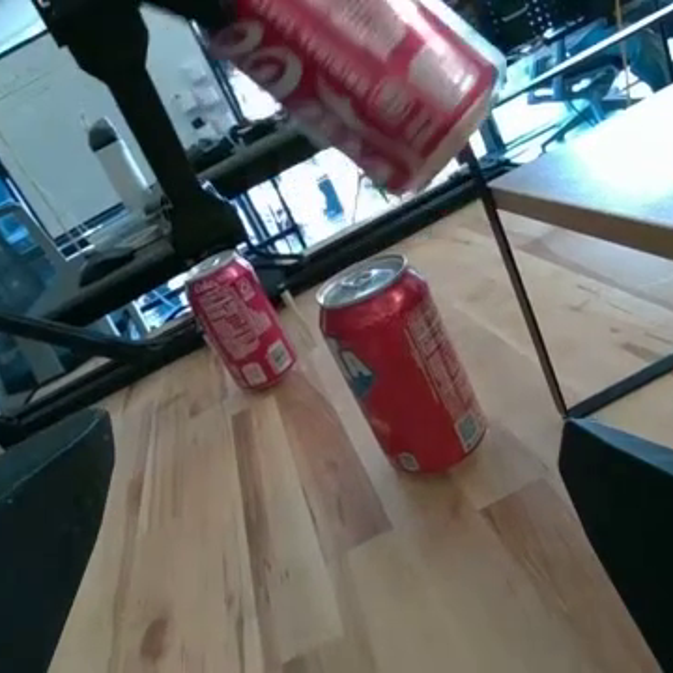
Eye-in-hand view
estimated width of the red Coca-Cola can seen at 227,292 (cm): 6
physical length of the red Coca-Cola can seen at 227,292 (cm): 13
the red Coca-Cola can seen at 227,292 distance to camera (cm): 53
